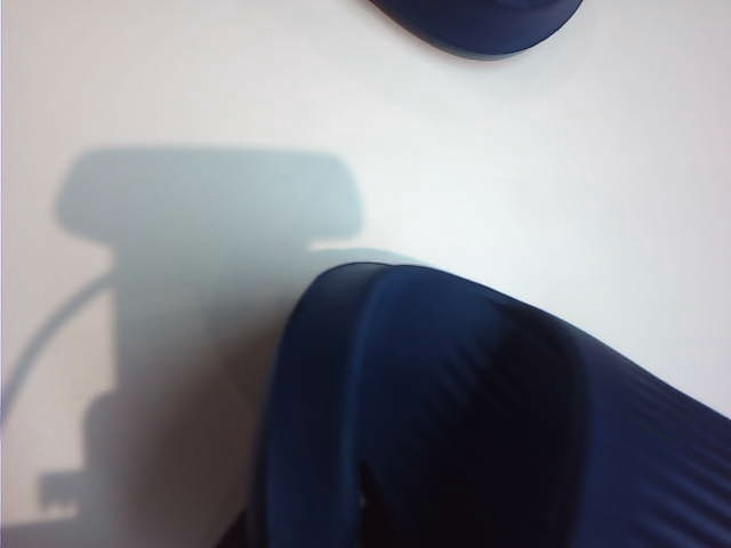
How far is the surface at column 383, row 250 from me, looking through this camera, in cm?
16.2 cm
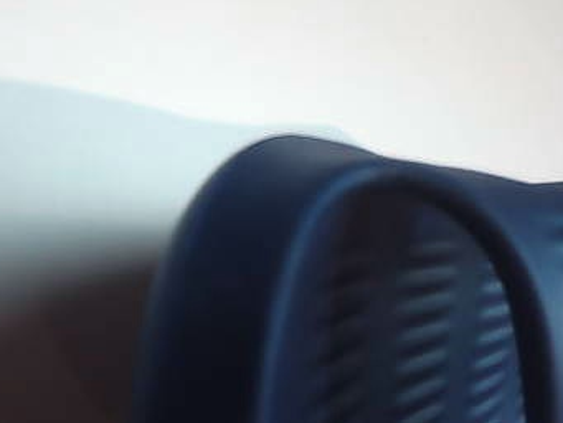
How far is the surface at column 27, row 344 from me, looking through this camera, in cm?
13.9 cm
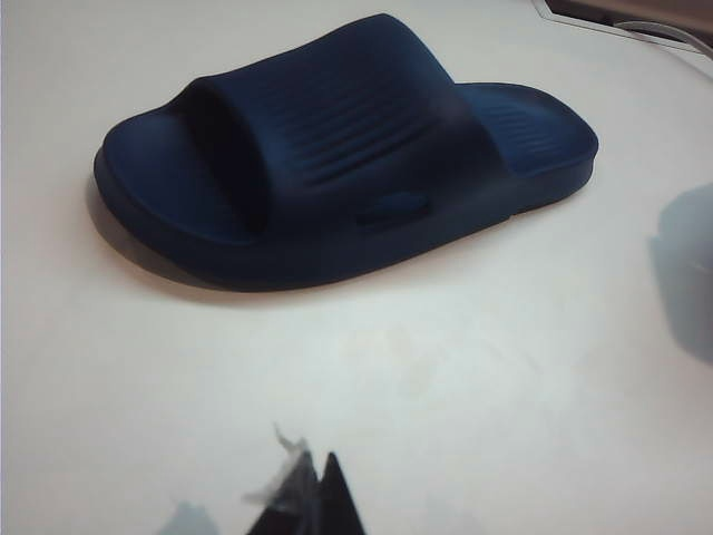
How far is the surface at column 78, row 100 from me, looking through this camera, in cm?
27.3 cm
